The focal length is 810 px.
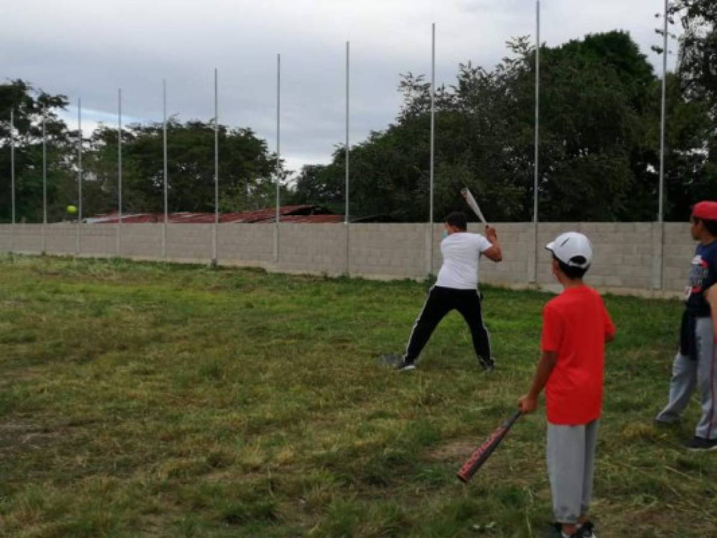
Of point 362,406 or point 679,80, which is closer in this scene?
point 362,406

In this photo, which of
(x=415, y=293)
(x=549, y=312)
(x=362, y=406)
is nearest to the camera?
(x=549, y=312)

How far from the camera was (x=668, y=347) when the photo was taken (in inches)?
372

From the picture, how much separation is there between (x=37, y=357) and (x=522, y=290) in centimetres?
1151

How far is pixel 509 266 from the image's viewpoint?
60.1ft

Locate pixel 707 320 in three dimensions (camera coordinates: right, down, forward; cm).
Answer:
(222, 33, 516)

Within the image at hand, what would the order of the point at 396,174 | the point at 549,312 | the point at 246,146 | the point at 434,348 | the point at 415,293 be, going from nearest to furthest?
1. the point at 549,312
2. the point at 434,348
3. the point at 415,293
4. the point at 396,174
5. the point at 246,146

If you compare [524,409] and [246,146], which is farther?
[246,146]

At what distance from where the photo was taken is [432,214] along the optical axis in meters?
20.7

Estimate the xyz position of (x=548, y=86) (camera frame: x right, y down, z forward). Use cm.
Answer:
(641, -616, 2739)

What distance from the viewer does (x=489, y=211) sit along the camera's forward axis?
26.3m

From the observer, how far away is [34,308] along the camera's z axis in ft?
43.7

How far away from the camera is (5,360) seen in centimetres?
856

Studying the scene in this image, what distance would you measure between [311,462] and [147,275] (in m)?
18.9

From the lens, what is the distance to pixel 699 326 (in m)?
5.22

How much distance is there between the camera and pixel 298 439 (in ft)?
17.5

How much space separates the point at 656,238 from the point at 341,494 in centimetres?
1319

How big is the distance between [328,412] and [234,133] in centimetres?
4834

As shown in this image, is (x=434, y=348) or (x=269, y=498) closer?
(x=269, y=498)

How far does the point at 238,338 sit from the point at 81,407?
393cm

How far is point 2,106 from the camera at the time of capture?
1806 inches

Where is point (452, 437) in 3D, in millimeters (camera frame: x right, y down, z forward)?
(629, 1131, 5441)

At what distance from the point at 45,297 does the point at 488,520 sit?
42.3ft
